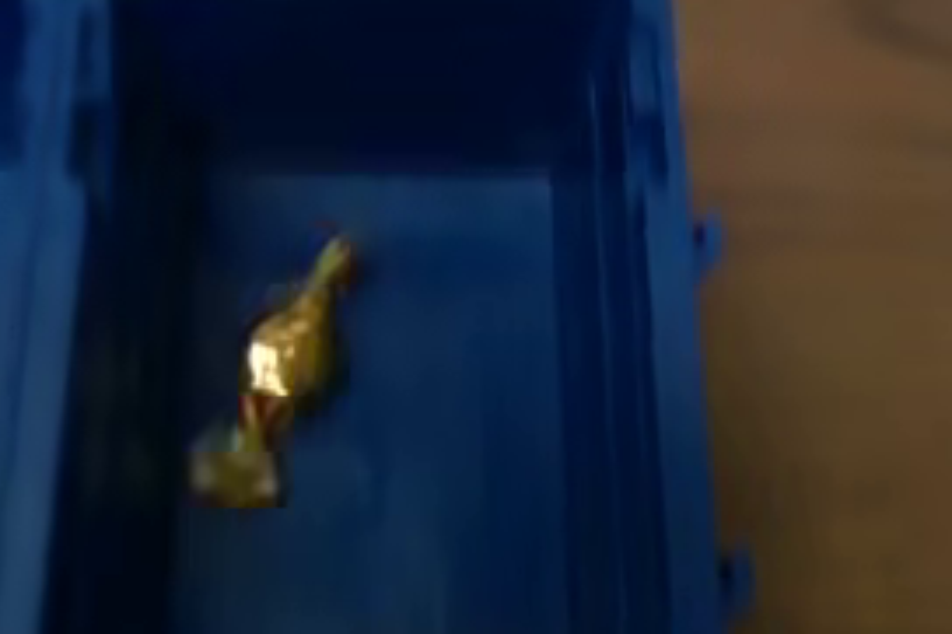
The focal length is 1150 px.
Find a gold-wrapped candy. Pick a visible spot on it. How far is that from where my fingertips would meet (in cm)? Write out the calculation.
Where the fingertips would meet: at (458, 605), depth ≈ 9.9 cm
Gold-wrapped candy: at (295, 334), depth ≈ 23.9 cm
Ahead = object depth - fingertip depth = 23.9 - 9.9 = 14.0 cm
Right of the fingertips ≈ -3.3 cm
Down from the fingertips ≈ -1.4 cm
Straight-line distance = √(ahead² + right² + down²) = √(14.0² + (-3.3)² + (-1.4)²) = 14.5 cm
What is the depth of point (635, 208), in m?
0.185
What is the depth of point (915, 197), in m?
0.280
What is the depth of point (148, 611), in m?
0.212
